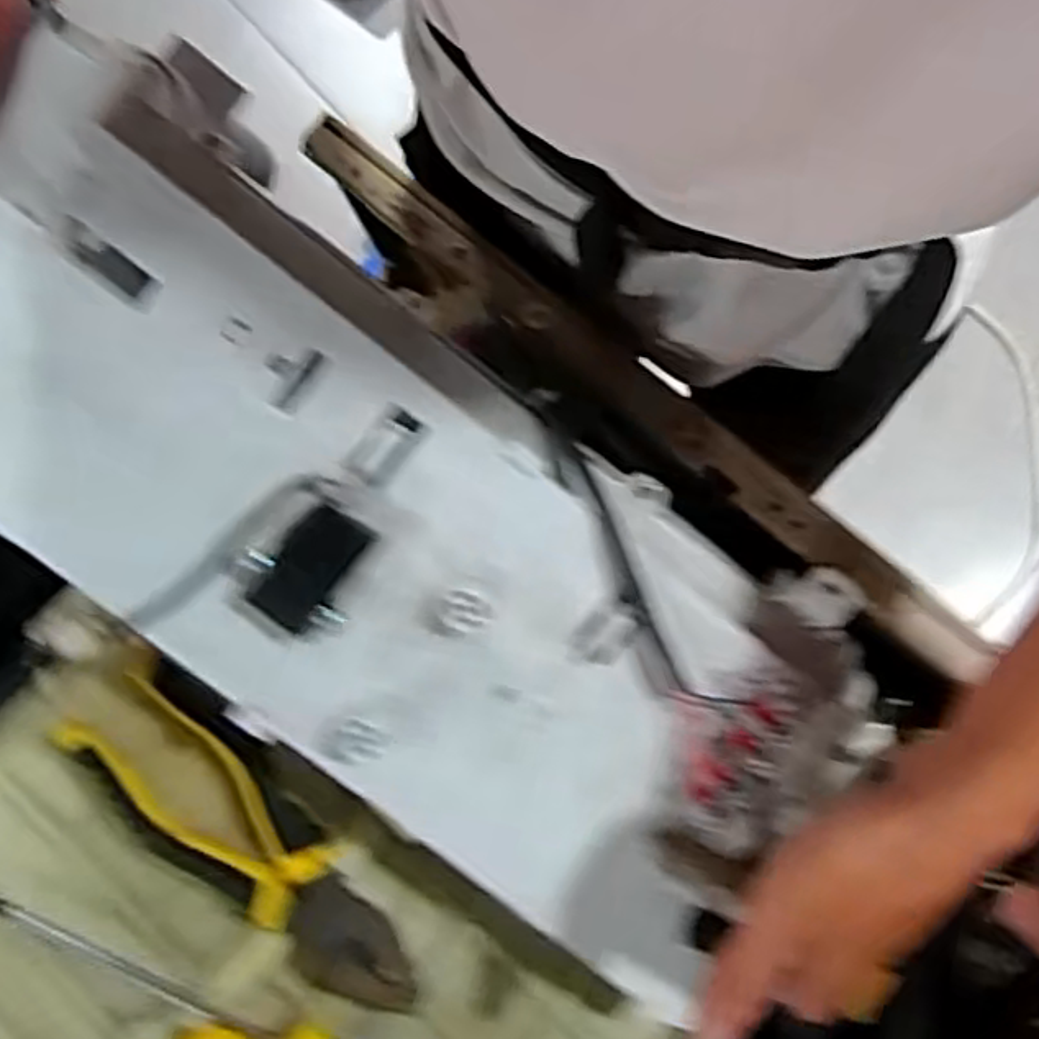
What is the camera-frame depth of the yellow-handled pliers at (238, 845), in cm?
43.3
